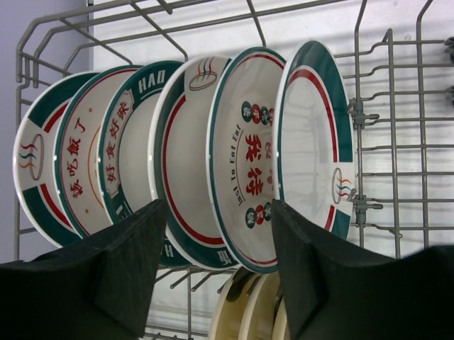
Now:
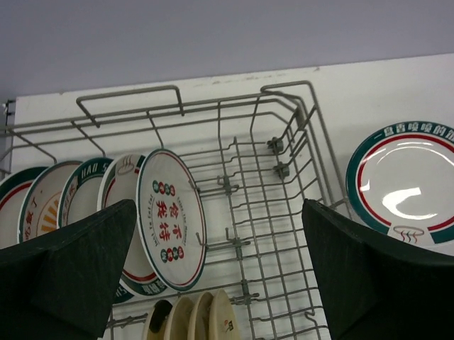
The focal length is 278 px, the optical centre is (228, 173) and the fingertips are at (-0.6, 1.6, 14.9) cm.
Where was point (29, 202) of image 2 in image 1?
[69, 126]
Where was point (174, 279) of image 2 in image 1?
[253, 252]
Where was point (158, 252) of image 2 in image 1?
[242, 213]
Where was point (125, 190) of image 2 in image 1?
[202, 116]
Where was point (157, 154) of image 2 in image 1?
[250, 57]
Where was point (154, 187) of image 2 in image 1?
[244, 113]
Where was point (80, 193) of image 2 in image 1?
[138, 115]
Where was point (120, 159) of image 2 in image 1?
[193, 65]
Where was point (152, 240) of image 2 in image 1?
[235, 196]
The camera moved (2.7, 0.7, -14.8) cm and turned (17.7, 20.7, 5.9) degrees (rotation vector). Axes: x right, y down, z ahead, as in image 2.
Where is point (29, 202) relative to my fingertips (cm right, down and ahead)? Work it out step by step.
Same point in image 1: (69, 126)
Lens distortion: small
Corrected for the turn = (69, 126) rotated by (-17.7, -20.7, -5.9) degrees = (-111, 242)
Disparity in x = -111 - 29 = -140 px
Pixels from centre = -111 - 228 = -339 px
Depth = (focal length * move right - pixels from centre * move ahead) / disparity = (278 * 2.7 - (-339) * (-14.8)) / (-140) = (750.6 - 5017.2) / (-140) = -4266.6 / (-140) = 30.5 cm
Right of the camera: about -22.2 cm
Down from the camera: about 3.2 cm
From the fingertips = (right, down, depth) - fingertips = (-22.2, 3.2, 30.5) - (-0.6, 1.6, 14.9) = (-21.6, 1.6, 15.6) cm
Would closing now pinch that exact spot? no
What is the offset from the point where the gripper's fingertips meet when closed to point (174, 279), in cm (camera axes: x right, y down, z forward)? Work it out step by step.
Same point in image 1: (253, 252)
Lens distortion: small
Corrected for the turn = (253, 252) rotated by (-17.7, -20.7, -5.9) degrees = (161, 365)
Disparity in y = 365 - 279 = 86 px
Pixels from centre = 365 - 173 = 192 px
Depth = (focal length * move down - pixels from centre * move ahead) / disparity = (278 * 0.7 - 192 * (-14.8)) / 86 = (194.6 - (-2841.6)) / 86 = 3036.2 / 86 = 35.3 cm
Right of the camera: about -7.0 cm
Down from the camera: about 13.6 cm
From the fingertips = (right, down, depth) - fingertips = (-7.0, 13.6, 35.3) - (-0.6, 1.6, 14.9) = (-6.4, 12.0, 20.4) cm
Would closing now pinch that exact spot? no
